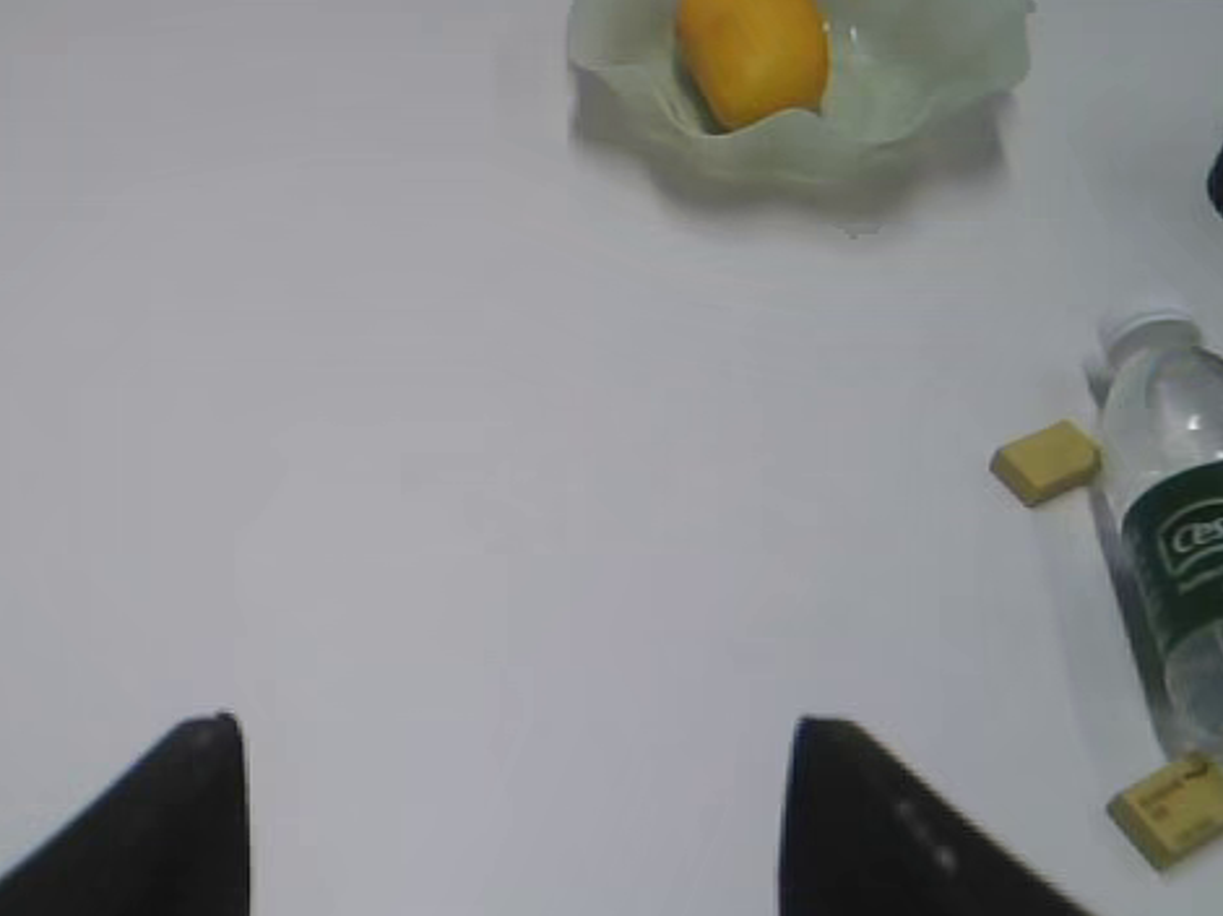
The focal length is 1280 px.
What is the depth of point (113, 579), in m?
0.42
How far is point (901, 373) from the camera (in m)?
0.49
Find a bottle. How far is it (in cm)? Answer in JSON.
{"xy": [1208, 485], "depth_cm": 38.7}
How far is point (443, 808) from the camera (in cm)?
37.2
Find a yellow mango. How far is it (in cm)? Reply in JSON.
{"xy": [748, 16], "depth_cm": 56.3}
